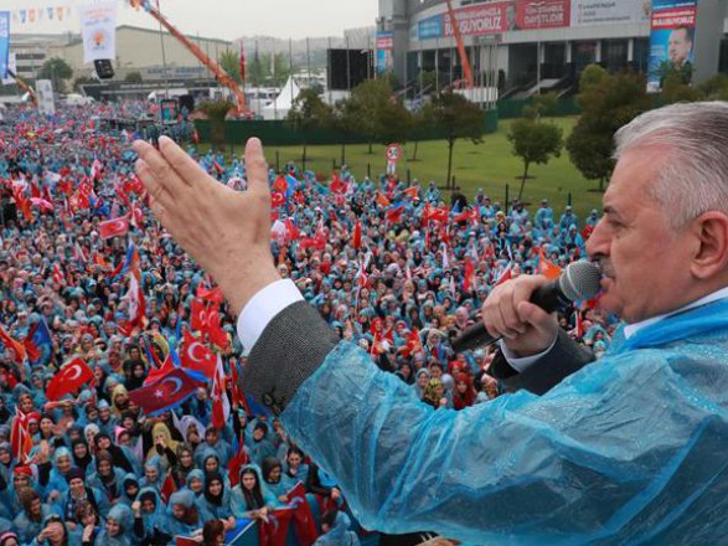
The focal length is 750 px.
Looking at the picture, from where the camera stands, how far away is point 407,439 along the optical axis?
1.18 metres

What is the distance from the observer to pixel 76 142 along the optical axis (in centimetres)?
3842

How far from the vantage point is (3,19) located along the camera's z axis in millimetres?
31981

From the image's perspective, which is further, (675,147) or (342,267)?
(342,267)

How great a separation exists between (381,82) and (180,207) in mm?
39663

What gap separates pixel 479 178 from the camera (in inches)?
1320

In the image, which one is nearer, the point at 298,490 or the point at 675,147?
the point at 675,147

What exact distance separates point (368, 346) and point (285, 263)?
5.19 metres

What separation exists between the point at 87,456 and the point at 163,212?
701 cm

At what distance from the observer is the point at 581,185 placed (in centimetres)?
3060

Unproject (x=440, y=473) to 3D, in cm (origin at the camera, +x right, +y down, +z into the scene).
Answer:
(12, 31, 117)

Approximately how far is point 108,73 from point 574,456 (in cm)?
3667

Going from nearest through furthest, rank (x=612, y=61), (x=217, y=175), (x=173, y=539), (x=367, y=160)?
(x=173, y=539) → (x=217, y=175) → (x=367, y=160) → (x=612, y=61)

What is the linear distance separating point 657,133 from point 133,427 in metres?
7.54

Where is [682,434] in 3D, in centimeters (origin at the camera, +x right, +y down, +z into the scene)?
(46, 23, 108)

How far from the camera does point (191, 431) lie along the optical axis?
312 inches

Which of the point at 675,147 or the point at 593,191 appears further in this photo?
the point at 593,191

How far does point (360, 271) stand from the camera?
1326 centimetres

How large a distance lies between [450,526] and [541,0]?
68.9 meters

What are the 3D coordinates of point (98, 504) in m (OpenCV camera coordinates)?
(-2.42, 2.11, 6.84)

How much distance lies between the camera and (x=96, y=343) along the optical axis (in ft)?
33.8

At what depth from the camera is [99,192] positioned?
22.4 meters

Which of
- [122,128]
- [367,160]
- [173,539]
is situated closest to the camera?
[173,539]
